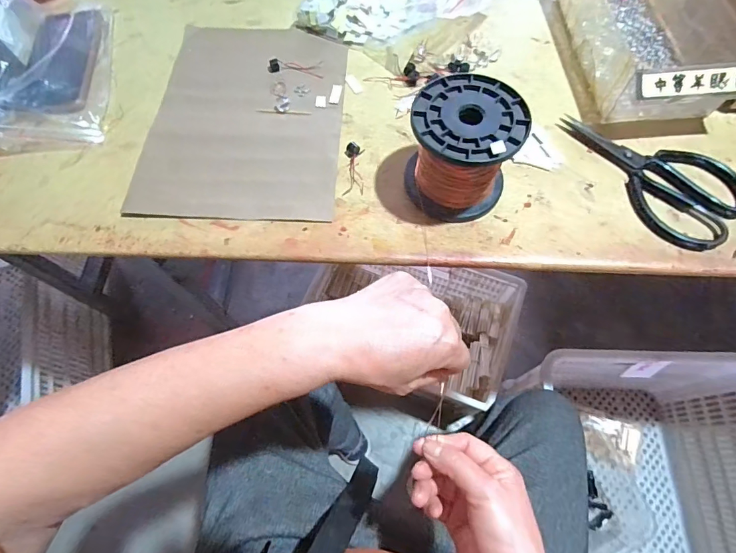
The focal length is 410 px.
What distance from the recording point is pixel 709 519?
88.0 cm

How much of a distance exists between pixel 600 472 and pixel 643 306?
1.496 feet

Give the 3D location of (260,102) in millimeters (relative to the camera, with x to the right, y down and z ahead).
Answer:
(-122, -196, 467)

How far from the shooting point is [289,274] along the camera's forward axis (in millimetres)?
1202

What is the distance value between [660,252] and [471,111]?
0.719 ft

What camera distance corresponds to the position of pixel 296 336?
0.852ft

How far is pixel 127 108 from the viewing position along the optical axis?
1.562ft

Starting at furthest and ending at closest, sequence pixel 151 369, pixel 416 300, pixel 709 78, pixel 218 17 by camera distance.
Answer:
pixel 218 17 → pixel 709 78 → pixel 416 300 → pixel 151 369

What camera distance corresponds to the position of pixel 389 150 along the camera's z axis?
43.6 centimetres

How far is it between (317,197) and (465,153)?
156 millimetres

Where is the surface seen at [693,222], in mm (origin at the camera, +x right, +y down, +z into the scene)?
(310, -51, 393)

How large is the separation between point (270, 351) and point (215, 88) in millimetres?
363

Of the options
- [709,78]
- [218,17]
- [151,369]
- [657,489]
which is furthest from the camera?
[657,489]

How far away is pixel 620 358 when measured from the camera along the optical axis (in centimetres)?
79.0

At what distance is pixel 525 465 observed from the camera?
0.53 meters

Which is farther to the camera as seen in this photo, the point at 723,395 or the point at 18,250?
the point at 723,395

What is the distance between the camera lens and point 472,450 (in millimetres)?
338

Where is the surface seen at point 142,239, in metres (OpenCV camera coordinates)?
(-0.217, -0.035, 0.398)

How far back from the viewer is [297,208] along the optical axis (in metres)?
0.41

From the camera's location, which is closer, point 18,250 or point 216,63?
point 18,250

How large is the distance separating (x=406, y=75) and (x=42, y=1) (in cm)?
46.9

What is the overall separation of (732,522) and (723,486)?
0.06m

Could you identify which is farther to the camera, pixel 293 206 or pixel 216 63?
pixel 216 63
